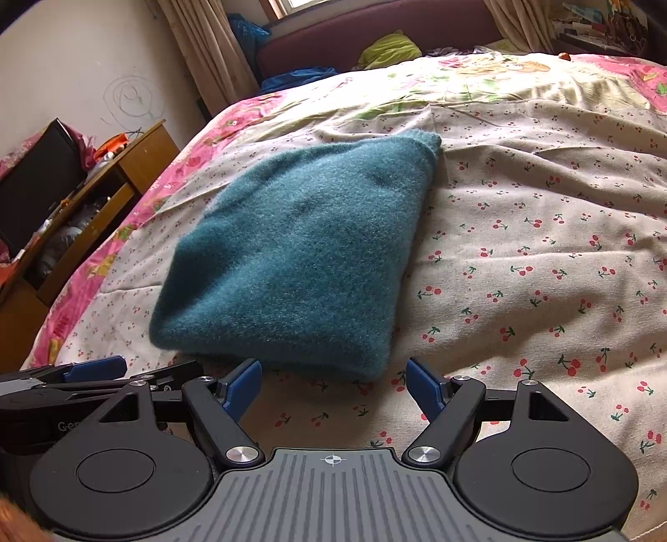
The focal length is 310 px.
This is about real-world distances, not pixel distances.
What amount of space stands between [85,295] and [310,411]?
536 mm

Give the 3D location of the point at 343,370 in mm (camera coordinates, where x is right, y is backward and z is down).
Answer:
(5, -198, 53)

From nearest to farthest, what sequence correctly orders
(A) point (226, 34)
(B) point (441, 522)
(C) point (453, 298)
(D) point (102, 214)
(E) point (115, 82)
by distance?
1. (B) point (441, 522)
2. (C) point (453, 298)
3. (D) point (102, 214)
4. (E) point (115, 82)
5. (A) point (226, 34)

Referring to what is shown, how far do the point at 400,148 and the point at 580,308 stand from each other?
0.231 meters

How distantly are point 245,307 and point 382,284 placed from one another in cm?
9.8

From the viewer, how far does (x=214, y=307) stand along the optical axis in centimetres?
23.0

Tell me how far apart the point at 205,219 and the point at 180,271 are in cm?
6.3

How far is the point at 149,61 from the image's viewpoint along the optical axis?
1462mm

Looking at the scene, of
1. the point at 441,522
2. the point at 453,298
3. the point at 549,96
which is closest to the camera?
the point at 441,522

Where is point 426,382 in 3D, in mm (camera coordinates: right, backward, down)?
(33, -106, 34)

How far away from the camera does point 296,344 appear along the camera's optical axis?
7.73 inches

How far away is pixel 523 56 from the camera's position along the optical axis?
0.630 meters

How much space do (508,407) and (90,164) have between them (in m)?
1.722

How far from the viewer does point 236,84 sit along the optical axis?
1799 mm

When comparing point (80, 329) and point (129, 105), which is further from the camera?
point (129, 105)

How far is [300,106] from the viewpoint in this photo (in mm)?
809

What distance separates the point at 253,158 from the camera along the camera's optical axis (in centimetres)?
52.4

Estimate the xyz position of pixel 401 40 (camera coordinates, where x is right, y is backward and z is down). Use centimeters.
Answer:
(39.0, -136.9, -146.4)

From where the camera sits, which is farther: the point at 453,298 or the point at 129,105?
the point at 129,105

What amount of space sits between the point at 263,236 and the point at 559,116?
1.590ft

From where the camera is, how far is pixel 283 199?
289 mm

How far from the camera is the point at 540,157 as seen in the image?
0.287 m

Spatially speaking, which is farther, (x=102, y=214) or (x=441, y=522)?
(x=102, y=214)
